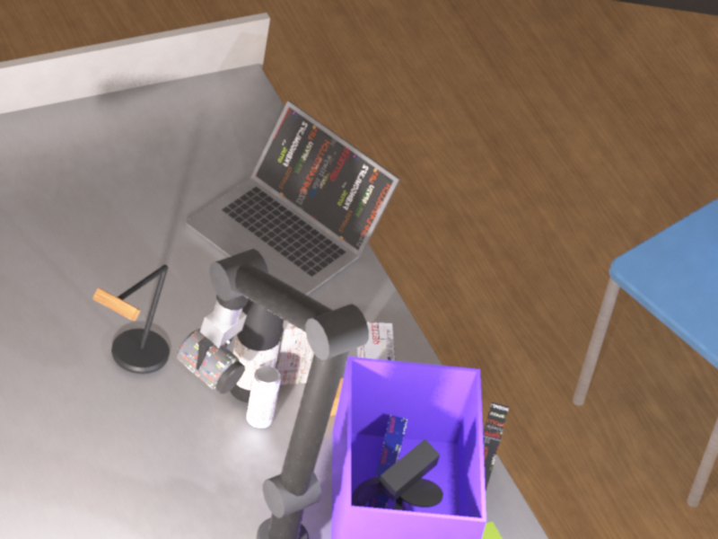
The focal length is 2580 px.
**Looking at this photo, what's the depth of the coaster at (423, 494)?
[A] 2.5 metres [B] 4.9 metres**
B

**Looking at this photo, what's the depth of the block at (408, 470)?
[A] 2.3 metres [B] 4.8 metres**
B

**Looking at this photo, what's the depth of the laptop at (302, 204)?
[A] 11.7 metres [B] 5.6 metres [C] 8.1 metres [D] 3.8 metres**
B

**Looking at this photo, what's the depth of the surface at (59, 257)?
[A] 5.4 metres [B] 7.9 metres [C] 3.7 metres [D] 2.5 metres**
A

